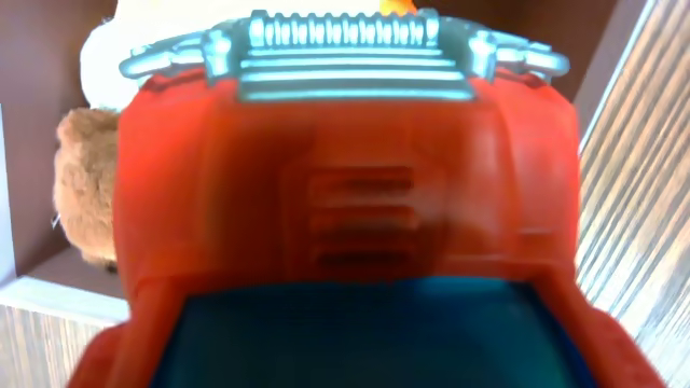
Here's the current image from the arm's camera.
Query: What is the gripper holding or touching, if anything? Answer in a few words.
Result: A red toy vehicle
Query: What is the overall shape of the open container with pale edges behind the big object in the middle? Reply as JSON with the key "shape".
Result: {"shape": "rectangular"}
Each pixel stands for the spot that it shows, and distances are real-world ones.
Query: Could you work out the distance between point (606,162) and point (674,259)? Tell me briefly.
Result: Going straight from point (606,162) to point (674,259) covers 0.085 metres.
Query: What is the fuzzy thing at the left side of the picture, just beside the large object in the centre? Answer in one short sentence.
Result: It is a brown, furry item that looks like a plush toy.
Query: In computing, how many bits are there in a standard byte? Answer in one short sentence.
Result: A standard byte has eight bits.
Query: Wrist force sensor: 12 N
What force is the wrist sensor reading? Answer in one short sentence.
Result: The wrist force sensor reads 12 N.
